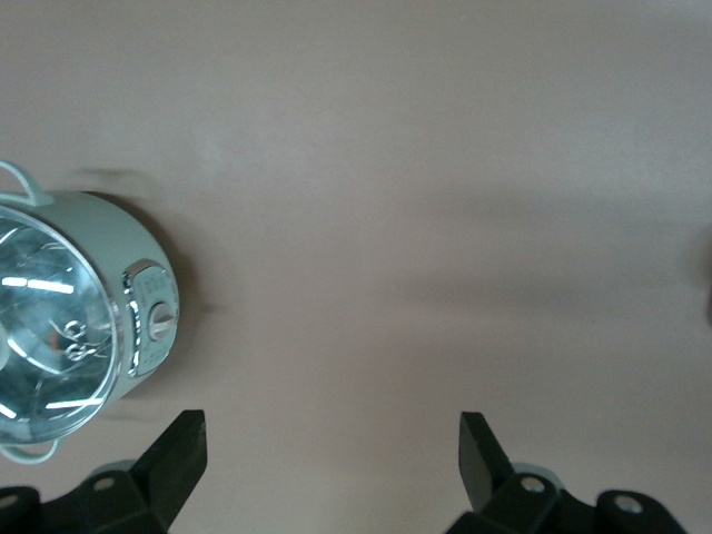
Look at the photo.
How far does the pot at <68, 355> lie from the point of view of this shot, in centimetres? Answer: Around 47.4 centimetres.
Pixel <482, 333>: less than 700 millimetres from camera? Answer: yes
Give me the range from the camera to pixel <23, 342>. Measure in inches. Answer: 18.4 inches, roughly.
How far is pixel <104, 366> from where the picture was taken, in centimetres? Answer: Looks like 46.7 centimetres.
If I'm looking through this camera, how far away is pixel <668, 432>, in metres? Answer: About 0.534 metres from the camera.
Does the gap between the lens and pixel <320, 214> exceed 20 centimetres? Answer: yes
